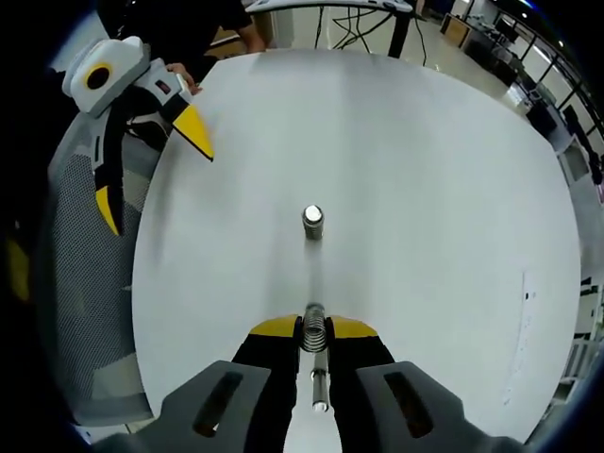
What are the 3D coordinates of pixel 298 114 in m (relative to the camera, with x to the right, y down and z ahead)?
(-0.014, -0.153, 0.233)

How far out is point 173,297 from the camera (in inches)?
6.99

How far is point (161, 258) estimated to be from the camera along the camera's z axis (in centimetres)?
18.9

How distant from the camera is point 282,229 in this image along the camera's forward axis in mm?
193

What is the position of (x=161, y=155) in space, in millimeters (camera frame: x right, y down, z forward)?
(-227, -116, 231)

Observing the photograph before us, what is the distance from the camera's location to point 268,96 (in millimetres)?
246

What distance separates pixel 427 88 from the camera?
0.26 metres

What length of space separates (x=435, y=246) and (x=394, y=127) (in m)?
0.16

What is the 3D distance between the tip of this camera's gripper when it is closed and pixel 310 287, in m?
0.05

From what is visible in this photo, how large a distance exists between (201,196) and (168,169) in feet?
0.29

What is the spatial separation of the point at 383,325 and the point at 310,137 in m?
0.22

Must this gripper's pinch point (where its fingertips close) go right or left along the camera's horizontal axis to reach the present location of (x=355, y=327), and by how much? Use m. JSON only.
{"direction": "right", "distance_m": 0.020}

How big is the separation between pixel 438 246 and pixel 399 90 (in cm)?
26.2

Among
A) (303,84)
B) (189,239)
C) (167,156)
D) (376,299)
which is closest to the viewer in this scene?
(376,299)

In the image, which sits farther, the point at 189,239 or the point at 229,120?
the point at 229,120

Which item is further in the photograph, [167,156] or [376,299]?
[167,156]

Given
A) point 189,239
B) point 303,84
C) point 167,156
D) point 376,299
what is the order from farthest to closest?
point 303,84, point 167,156, point 189,239, point 376,299

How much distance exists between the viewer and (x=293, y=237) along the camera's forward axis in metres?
0.19

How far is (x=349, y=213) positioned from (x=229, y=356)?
19.1cm

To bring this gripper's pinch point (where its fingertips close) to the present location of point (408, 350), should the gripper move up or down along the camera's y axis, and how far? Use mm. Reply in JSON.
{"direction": "down", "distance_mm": 60}

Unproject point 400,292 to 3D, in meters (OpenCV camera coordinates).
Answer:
(0.089, 0.060, 0.174)

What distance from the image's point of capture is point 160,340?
0.16 metres

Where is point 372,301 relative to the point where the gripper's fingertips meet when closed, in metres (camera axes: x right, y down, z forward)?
(0.055, 0.005, 0.048)

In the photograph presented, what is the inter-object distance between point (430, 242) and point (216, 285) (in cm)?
22.7

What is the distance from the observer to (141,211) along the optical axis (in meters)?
0.22

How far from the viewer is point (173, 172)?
21.9cm

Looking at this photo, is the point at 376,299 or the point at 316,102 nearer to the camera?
the point at 376,299
